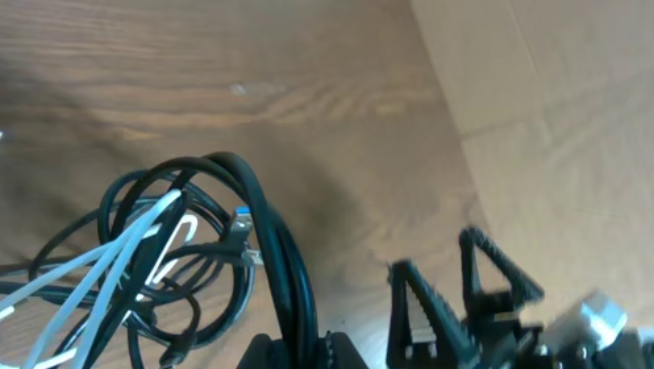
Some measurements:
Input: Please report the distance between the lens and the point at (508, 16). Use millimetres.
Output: The camera is 766 mm from the point at (508, 16).
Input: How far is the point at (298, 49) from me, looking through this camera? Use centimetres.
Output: Close to 56.2 cm.
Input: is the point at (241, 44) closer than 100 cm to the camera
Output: Yes
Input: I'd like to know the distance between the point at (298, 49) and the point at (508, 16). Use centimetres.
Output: Straight line: 42.2 cm.
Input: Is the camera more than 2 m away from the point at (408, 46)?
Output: No
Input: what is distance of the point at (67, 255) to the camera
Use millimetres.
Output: Approximately 297 mm.
